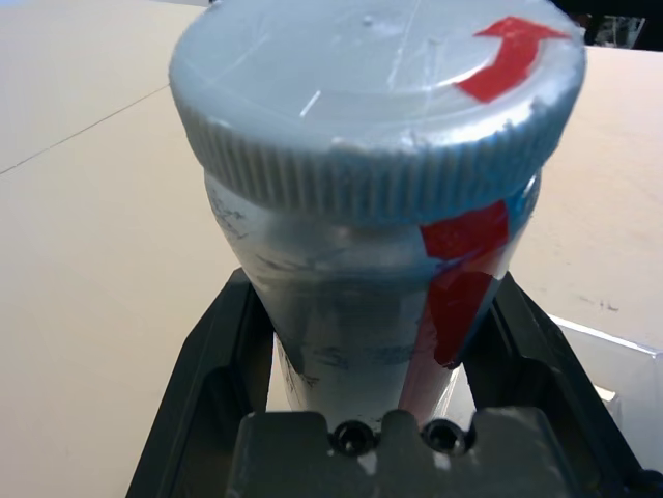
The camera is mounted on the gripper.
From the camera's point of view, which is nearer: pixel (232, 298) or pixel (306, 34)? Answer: pixel (306, 34)
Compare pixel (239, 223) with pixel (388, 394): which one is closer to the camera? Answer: pixel (239, 223)
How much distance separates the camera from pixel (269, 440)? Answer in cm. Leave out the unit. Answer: 6.0
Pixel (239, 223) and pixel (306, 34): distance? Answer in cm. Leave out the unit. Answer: 3.1
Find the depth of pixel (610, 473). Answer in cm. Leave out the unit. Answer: 6.0
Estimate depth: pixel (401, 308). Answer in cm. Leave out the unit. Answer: 7.0
